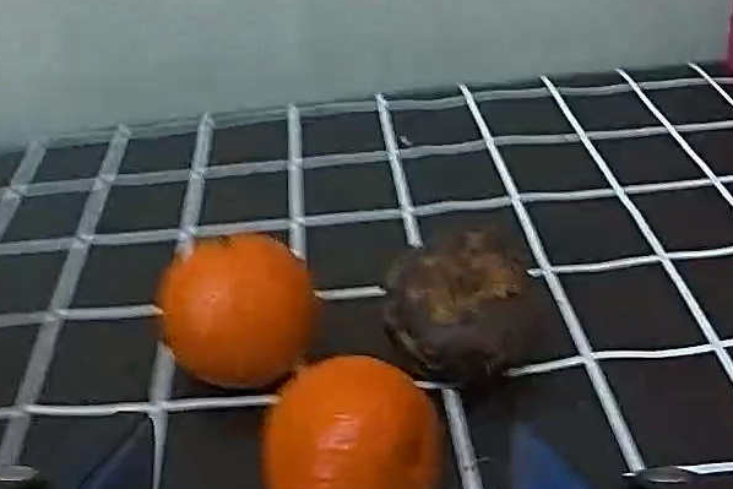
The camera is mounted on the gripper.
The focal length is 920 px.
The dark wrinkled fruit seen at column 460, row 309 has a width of 4.0 cm.
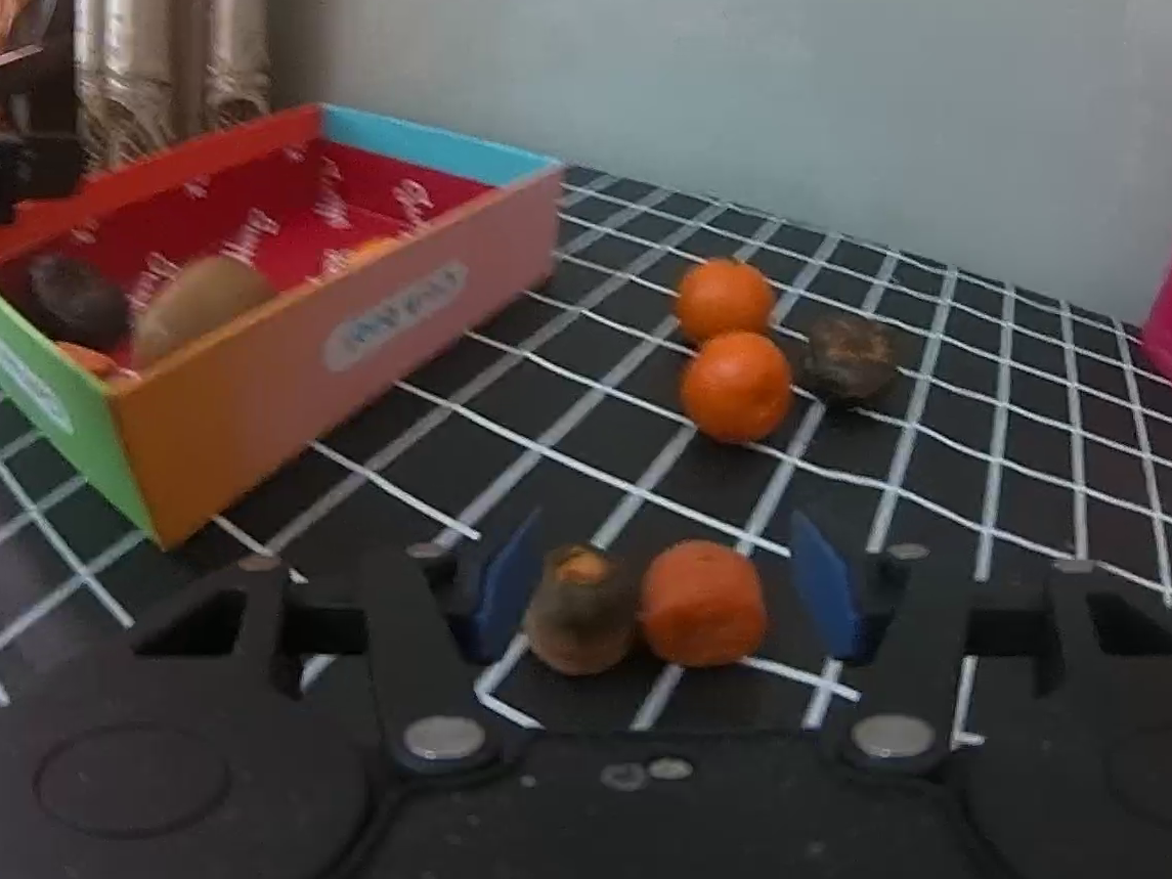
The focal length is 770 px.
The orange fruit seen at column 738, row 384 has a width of 3.9 cm.
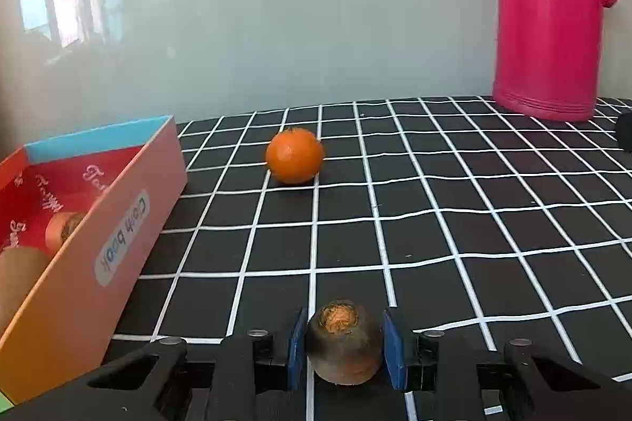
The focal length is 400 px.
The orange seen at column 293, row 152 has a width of 4.1 cm.
